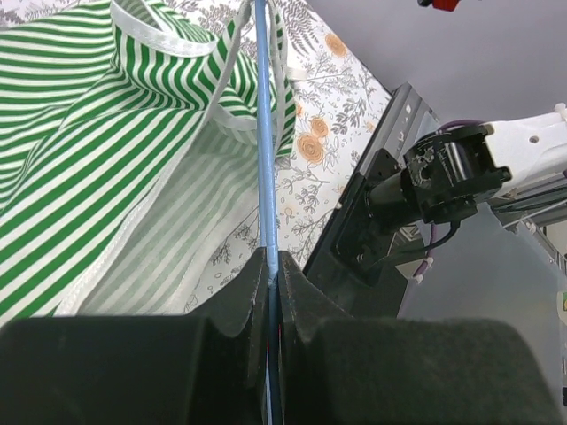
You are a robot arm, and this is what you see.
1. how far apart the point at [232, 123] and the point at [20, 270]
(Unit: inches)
Roughly 6.6 in.
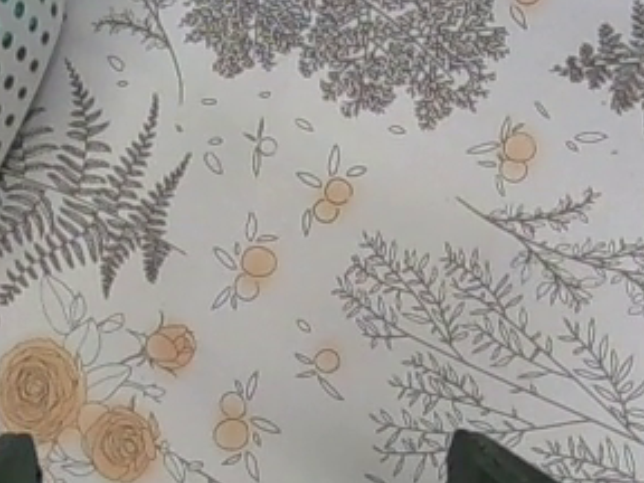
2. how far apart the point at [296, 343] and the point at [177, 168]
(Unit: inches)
Roughly 3.1 in.
